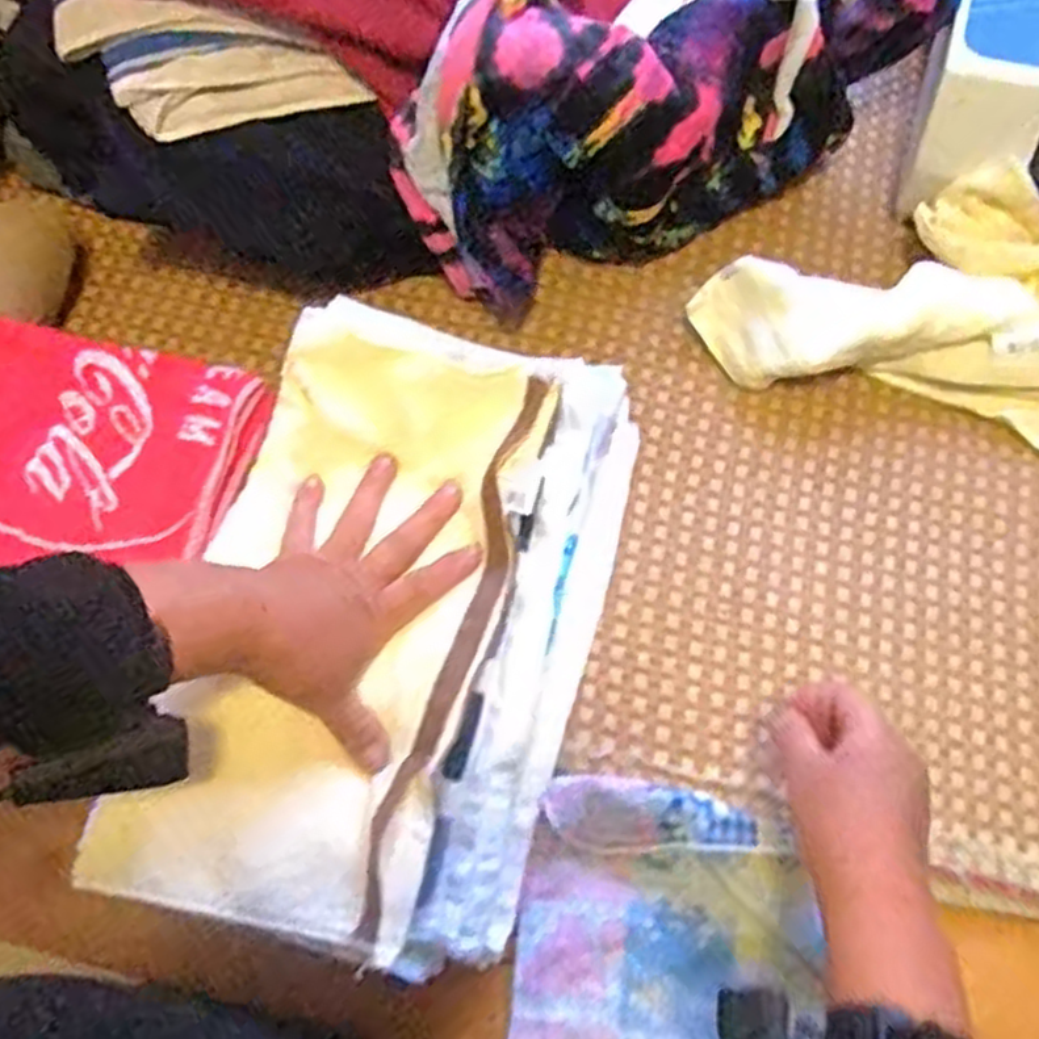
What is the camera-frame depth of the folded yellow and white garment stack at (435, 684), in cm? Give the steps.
Opposite edges: (453, 338), (280, 939)
Actual size across the view ≈ 35.5 cm
Size in pixels = √((453 − 280)² + (939 − 338)²) = 625 px
Focal length ≈ 950 px
Distance = focal length × actual size / size in pixels = 950 × 35.5 / 625 = 54.0 cm
